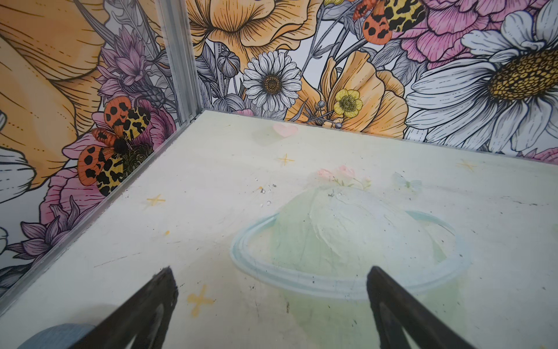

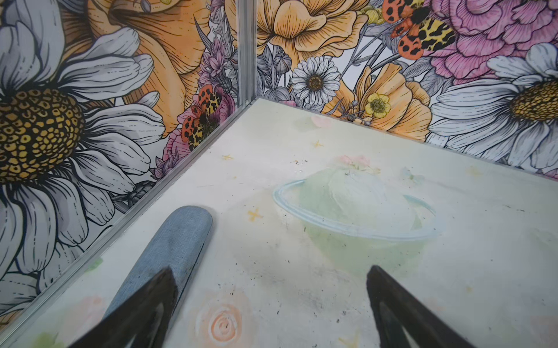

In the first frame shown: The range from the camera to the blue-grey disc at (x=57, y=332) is 5.2 inches.
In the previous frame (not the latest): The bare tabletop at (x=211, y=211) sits 9.7 inches from the camera.
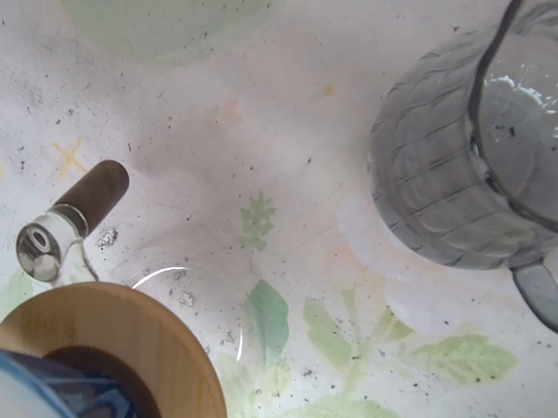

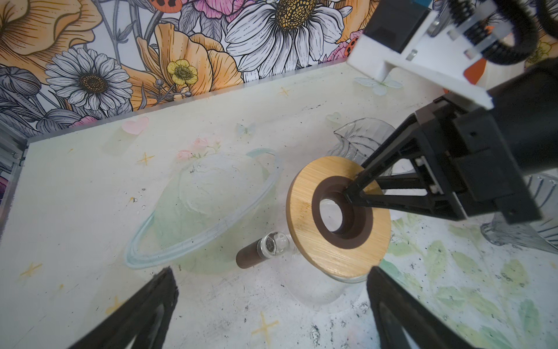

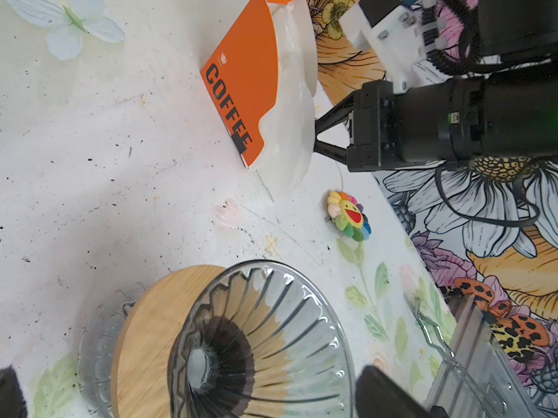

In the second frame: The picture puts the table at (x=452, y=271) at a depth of 10.4 inches.
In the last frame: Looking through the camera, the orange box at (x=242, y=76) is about 14.2 inches away.
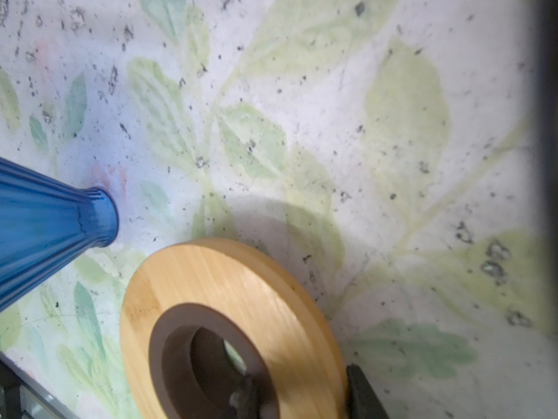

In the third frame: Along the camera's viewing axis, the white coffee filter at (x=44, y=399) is 2.3 inches out.
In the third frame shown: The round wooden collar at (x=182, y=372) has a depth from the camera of 4.3 inches.
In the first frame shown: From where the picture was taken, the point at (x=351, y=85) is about 15.8 inches away.
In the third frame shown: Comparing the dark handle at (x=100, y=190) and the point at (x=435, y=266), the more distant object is the point at (x=435, y=266).
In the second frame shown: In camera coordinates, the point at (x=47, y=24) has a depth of 7.6 inches.
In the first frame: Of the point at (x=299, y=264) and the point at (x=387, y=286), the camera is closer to the point at (x=387, y=286).
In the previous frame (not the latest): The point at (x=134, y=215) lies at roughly 11.9 inches from the camera.
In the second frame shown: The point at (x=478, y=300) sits 9.6 inches from the camera.
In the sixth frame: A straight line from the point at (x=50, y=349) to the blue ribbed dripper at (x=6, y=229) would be 6.0 inches long.
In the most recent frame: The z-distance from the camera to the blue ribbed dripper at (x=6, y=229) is 4.0 inches.
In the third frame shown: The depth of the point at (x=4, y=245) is 9.4 inches.
